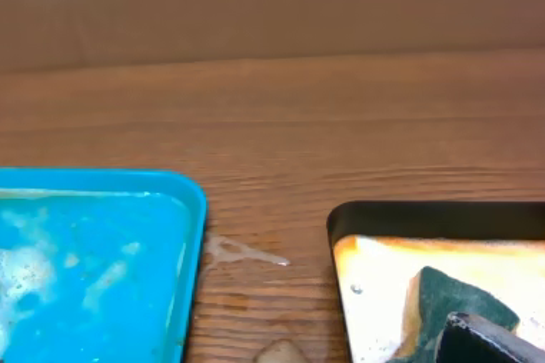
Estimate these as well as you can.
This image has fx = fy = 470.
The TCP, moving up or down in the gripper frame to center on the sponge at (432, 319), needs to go 10.9 centimeters down.
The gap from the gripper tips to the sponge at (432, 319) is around 20.3 centimeters.
